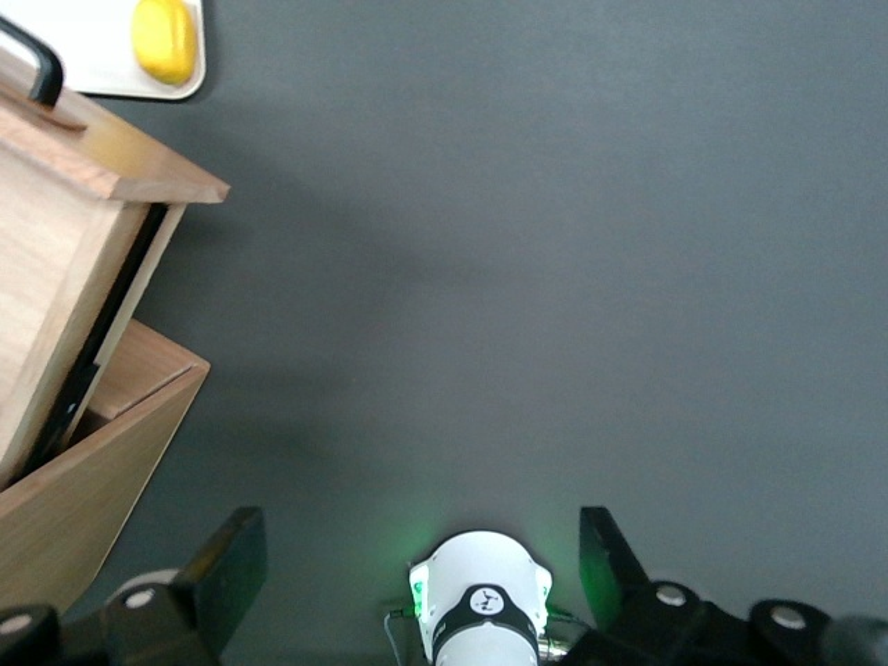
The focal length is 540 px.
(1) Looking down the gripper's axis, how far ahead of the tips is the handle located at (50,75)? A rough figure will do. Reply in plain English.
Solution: That'd be 158 mm.
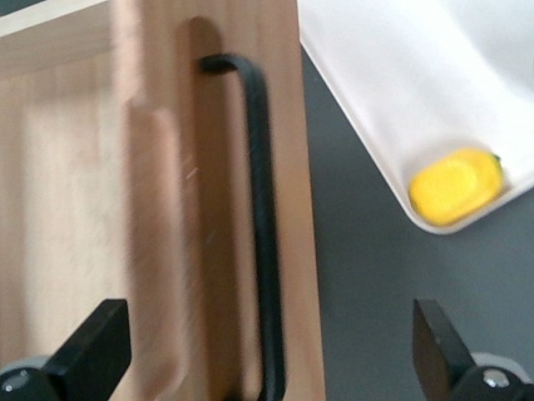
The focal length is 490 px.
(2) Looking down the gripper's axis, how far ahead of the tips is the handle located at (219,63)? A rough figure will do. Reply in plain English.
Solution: That'd be 72 mm.
